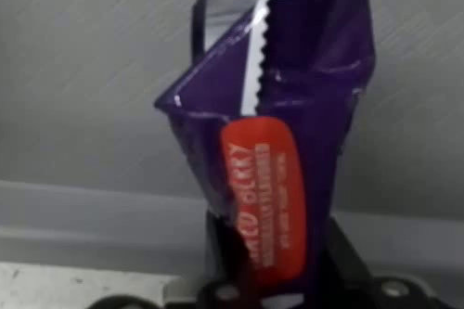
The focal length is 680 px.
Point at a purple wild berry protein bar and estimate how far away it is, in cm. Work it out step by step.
Location: (261, 103)
Edge pixels: (173, 129), (336, 165)
Apparent size = sqrt((336 - 173)**2 + (165 - 129)**2) = 167 px
True size ~ 3.4 cm
Depth = focal length * true size / apparent size = 680 * 3.4 / 167 = 13.8 cm
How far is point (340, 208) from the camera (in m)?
0.224
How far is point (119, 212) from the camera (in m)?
0.217
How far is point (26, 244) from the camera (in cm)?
21.0
